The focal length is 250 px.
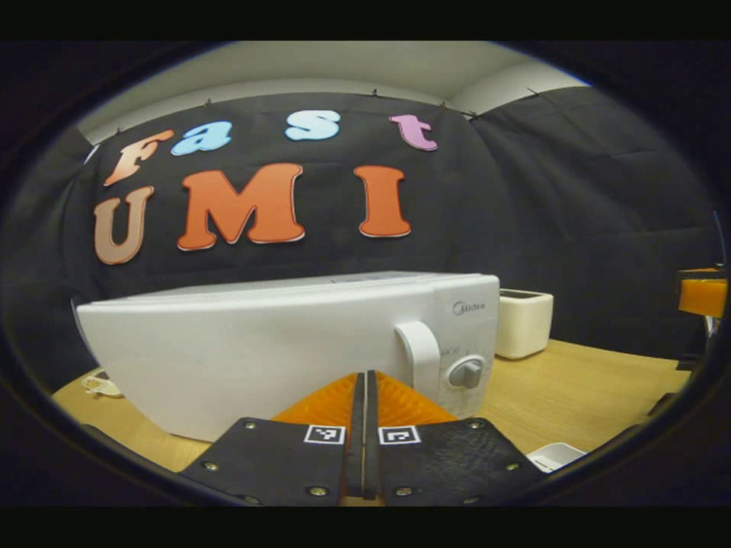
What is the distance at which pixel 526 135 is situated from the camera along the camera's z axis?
0.656 m

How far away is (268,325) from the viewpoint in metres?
0.134

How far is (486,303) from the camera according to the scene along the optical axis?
0.176 metres

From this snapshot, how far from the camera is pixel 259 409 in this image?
0.440 ft

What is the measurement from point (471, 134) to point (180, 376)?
0.980 metres

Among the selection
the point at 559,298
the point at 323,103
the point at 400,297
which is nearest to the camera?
the point at 400,297

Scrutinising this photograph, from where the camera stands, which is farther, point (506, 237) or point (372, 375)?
point (506, 237)

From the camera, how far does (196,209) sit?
596mm

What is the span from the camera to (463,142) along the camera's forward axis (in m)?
0.654

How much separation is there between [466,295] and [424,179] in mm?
567

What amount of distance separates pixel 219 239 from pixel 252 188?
0.201 m

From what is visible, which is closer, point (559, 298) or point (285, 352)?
point (285, 352)

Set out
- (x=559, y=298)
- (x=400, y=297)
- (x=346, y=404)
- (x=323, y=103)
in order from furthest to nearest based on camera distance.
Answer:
(x=323, y=103) > (x=559, y=298) > (x=400, y=297) > (x=346, y=404)

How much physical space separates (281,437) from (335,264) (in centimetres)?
54.2

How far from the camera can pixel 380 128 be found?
677mm

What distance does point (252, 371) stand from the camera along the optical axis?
5.26 inches

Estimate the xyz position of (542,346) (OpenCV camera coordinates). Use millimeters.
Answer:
(340, 155, 354)

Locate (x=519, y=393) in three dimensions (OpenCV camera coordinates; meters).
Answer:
(0.231, 0.199, 0.264)

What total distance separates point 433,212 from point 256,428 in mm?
635

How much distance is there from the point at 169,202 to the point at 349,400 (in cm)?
85.2

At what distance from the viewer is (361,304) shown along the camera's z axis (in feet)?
0.477

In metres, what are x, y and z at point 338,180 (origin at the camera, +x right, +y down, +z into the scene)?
(-0.074, -0.300, 0.638)

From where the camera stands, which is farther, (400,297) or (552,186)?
(552,186)
